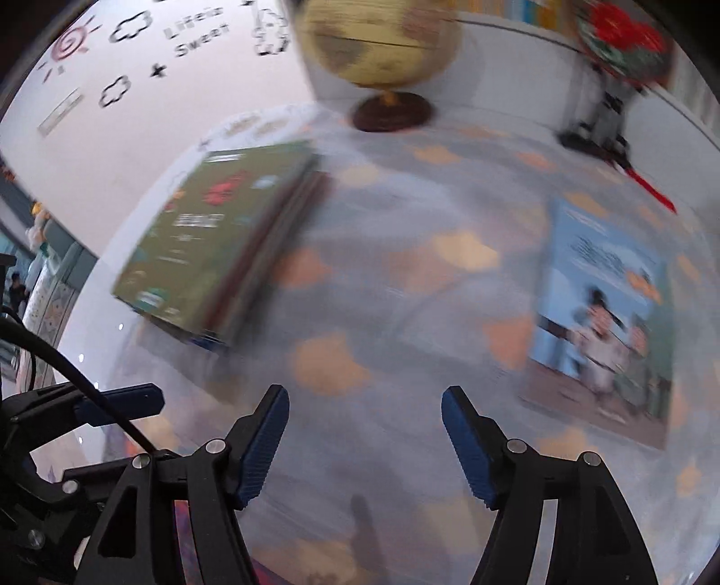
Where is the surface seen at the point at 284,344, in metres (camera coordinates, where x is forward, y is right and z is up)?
(0.199, -0.058, -0.021)

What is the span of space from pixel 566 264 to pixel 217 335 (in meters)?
0.283

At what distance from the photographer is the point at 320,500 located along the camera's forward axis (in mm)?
149

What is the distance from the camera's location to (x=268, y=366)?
0.193 meters

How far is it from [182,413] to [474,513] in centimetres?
23.3

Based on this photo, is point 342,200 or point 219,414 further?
point 342,200

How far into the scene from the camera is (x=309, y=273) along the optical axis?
0.222 m

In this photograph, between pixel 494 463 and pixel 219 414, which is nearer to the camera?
pixel 494 463

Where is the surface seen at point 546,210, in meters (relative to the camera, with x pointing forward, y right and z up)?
(0.214, 0.181, 0.105)

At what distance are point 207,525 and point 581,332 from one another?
0.758 ft

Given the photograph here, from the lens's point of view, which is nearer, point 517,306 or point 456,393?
point 456,393

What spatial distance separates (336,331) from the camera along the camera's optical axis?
197 mm

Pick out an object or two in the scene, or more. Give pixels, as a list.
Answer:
- blue picture book (603,315)

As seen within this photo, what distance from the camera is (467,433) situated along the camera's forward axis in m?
0.081

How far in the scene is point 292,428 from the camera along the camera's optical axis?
0.172 m

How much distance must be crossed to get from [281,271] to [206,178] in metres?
0.154

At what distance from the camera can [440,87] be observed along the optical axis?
1.073ft

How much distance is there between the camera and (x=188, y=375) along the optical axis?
0.201 metres
